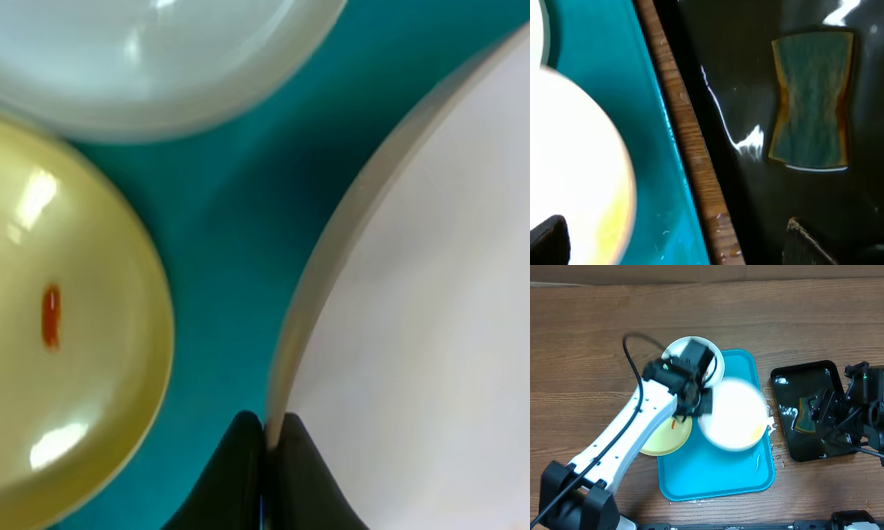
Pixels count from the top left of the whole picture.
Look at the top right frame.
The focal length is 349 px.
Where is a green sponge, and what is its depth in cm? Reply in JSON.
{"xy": [813, 100], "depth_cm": 23.9}
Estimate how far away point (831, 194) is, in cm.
25.6
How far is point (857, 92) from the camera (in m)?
0.246
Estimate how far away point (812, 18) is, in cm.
26.0
